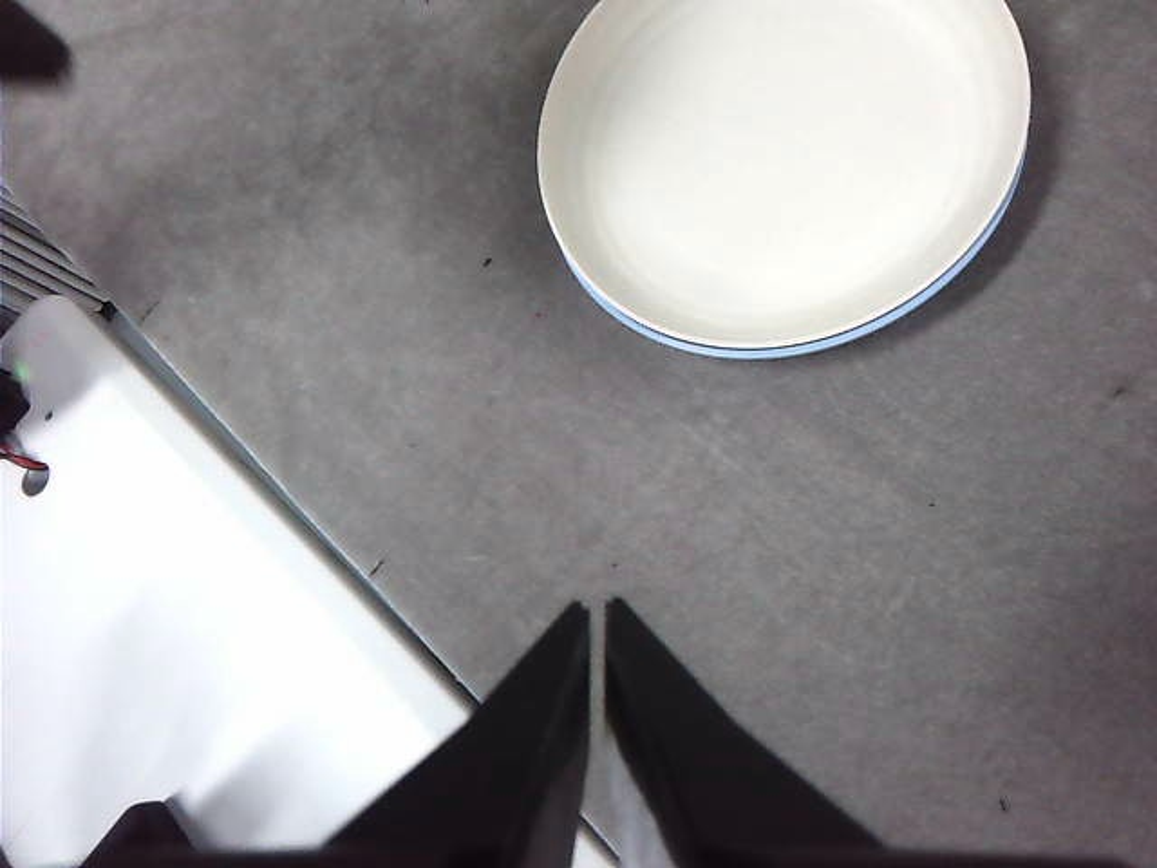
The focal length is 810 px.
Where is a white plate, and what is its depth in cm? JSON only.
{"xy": [769, 172], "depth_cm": 36.3}
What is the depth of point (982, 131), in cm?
32.8
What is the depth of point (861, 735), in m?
0.30
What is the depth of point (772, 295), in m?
0.34
